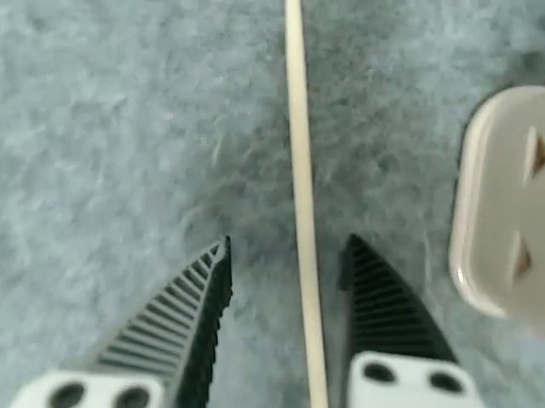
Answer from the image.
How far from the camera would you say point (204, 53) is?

In camera coordinates, point (204, 53) has a depth of 14.1 centimeters.

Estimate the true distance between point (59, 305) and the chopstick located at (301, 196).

The distance separating point (59, 305) and the chopstick located at (301, 196) is roughly 10.2 centimeters.

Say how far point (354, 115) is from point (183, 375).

Measured in 3D, the distance from point (354, 115) to point (183, 375) is 10.9 centimeters.

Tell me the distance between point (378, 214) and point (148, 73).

The actual distance between point (378, 214) and point (148, 73) is close to 10.1 centimeters.

